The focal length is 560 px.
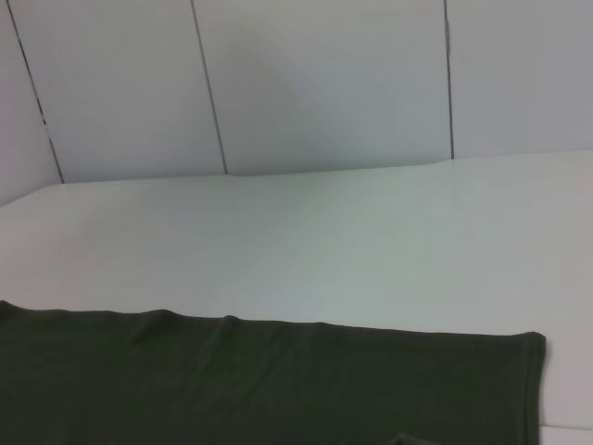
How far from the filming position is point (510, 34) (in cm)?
75.6

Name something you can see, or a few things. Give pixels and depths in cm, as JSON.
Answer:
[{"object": "pale panelled wall", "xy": [315, 83], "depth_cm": 85.9}]

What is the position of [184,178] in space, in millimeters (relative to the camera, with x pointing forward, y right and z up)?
(1003, -209, 83)

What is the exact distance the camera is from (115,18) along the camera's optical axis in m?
0.946

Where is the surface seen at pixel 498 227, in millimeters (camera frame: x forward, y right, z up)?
(607, 212, -3)

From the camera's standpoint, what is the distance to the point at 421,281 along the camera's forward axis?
0.518 metres

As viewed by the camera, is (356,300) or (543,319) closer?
(543,319)

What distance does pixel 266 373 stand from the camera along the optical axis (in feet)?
1.367

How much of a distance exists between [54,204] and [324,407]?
76.7cm

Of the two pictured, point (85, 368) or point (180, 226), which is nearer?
point (85, 368)

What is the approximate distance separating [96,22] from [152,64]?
0.400 feet

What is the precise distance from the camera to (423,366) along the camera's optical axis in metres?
0.396

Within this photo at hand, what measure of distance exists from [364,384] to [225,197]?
0.529 m

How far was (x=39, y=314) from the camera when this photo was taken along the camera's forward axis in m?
0.571

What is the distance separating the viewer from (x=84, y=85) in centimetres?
102.5

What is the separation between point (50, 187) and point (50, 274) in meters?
0.490

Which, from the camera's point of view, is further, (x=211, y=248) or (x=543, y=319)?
(x=211, y=248)

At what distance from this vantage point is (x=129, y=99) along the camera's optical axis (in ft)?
3.271
